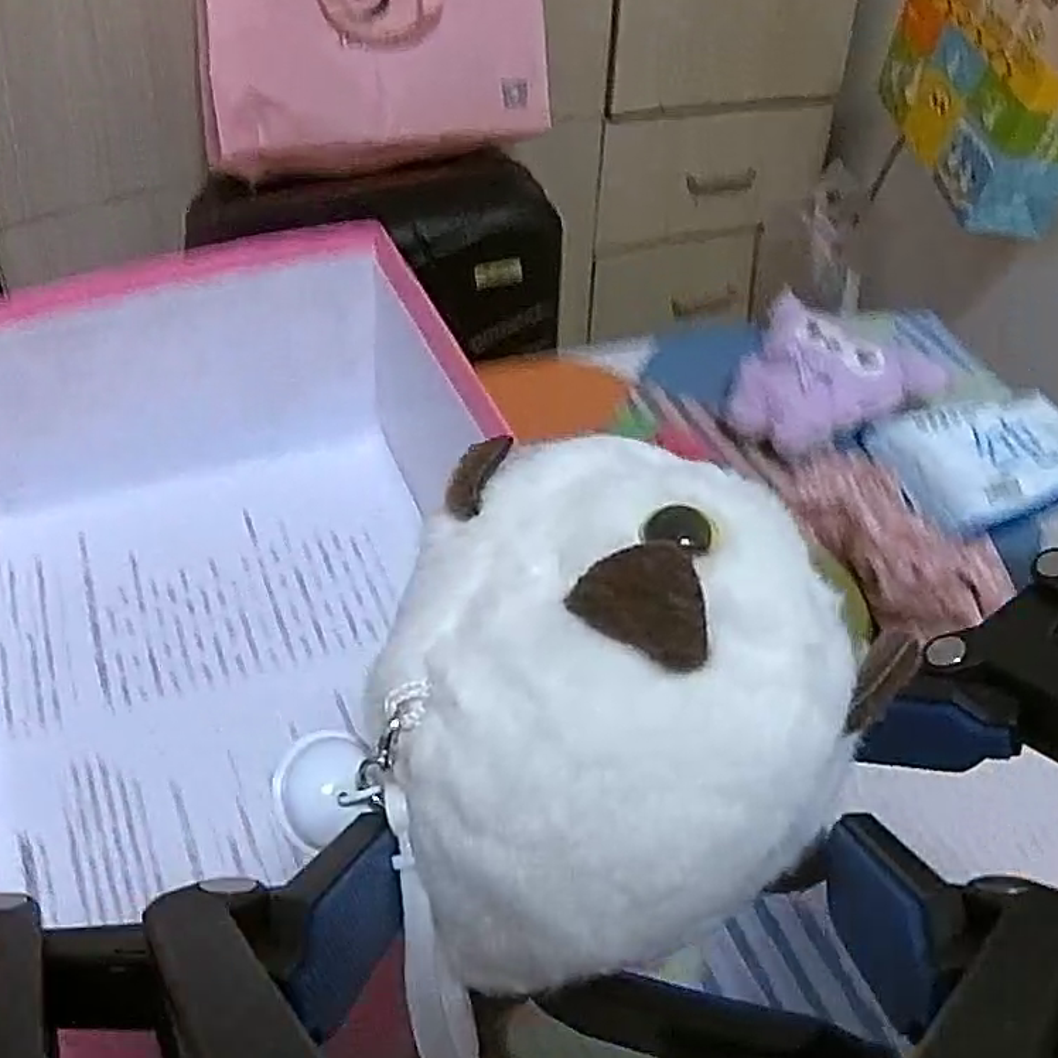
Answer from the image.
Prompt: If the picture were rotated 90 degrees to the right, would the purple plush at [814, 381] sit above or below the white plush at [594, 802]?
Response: Below

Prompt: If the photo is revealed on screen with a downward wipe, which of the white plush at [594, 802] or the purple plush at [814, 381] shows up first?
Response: The purple plush

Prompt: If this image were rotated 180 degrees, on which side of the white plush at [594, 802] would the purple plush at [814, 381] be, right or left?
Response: Left

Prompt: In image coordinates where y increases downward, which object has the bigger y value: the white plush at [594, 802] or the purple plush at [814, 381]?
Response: The white plush

